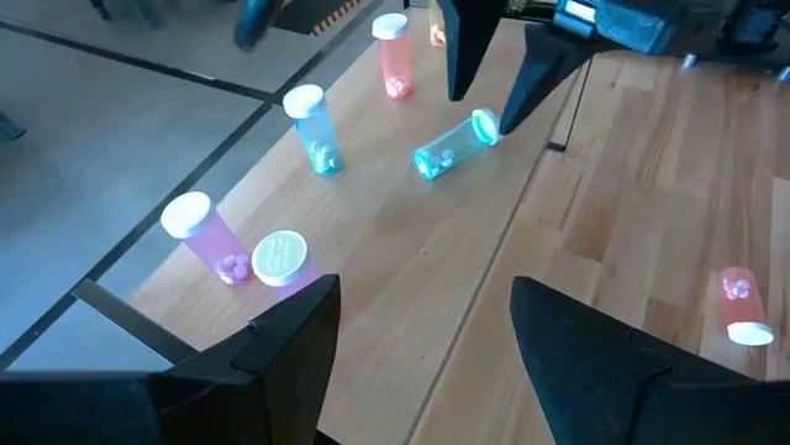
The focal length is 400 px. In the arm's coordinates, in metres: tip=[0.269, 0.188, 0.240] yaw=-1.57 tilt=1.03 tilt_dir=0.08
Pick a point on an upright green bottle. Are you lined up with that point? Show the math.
Upright green bottle: at (312, 127)
Going straight down, the gripper lands at: (451, 403)
Gap right in the image ~ -0.075 m
Gap up in the image ~ 0.161 m
Image right, in the arm's axes = (cos(yaw), sin(yaw)) = (cos(-1.57), sin(-1.57)) = (0.001, -1.000)
Image up, in the arm's axes = (-sin(yaw), cos(yaw)) = (1.000, 0.001)
Move = gap right * image right + gap up * image up = -0.075 * (0.001, -1.000) + 0.161 * (1.000, 0.001) = (0.161, 0.075) m
New position = tip + move = (0.269, 0.188) + (0.161, 0.075) = (0.430, 0.263) m
Distance to move = sqrt(0.161**2 + 0.075**2) = 0.178 m
Lined up (within 0.02 m)? 0.178 >= 0.02, so no
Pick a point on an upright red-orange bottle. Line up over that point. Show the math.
Upright red-orange bottle: at (394, 56)
Going straight down, the gripper lands at: (451, 403)
Gap right in the image ~ -0.022 m
Gap up in the image ~ 0.244 m
Image right, in the arm's axes = (cos(yaw), sin(yaw)) = (cos(-1.57), sin(-1.57)) = (0.001, -1.000)
Image up, in the arm's axes = (-sin(yaw), cos(yaw)) = (1.000, 0.001)
Move = gap right * image right + gap up * image up = -0.022 * (0.001, -1.000) + 0.244 * (1.000, 0.001) = (0.244, 0.022) m
New position = tip + move = (0.269, 0.188) + (0.244, 0.022) = (0.513, 0.210) m
Distance to move = sqrt(0.244**2 + 0.022**2) = 0.245 m
Already lined up (within 0.02 m)? 0.245 >= 0.02, so no
